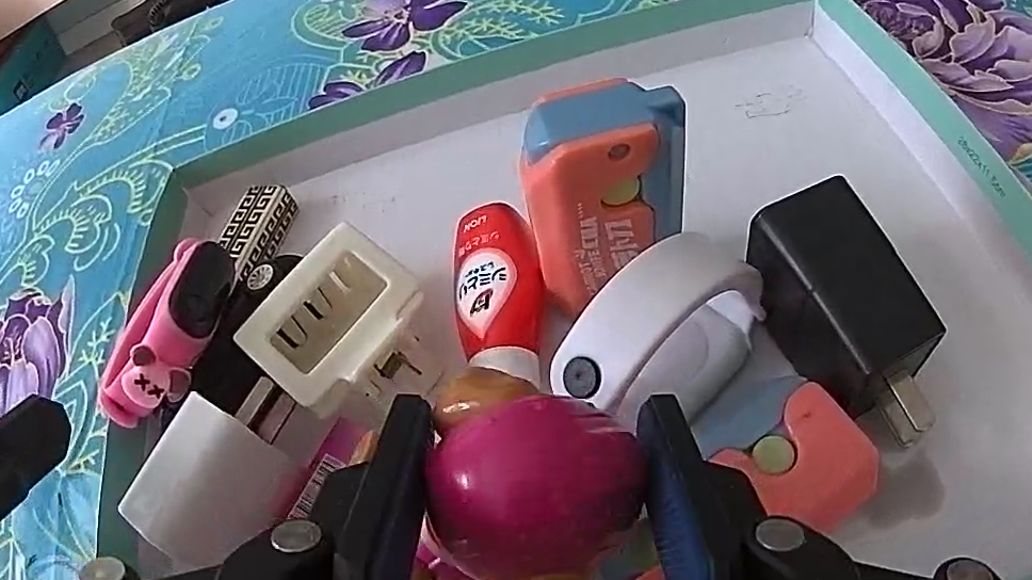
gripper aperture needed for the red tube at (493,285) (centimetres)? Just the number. 2.7
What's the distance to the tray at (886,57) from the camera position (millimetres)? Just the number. 211
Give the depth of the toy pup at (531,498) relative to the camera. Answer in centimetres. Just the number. 9.4
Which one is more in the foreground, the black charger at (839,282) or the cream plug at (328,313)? black charger
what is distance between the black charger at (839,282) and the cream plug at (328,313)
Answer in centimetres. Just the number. 14.0
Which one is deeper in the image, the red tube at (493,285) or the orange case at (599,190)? red tube
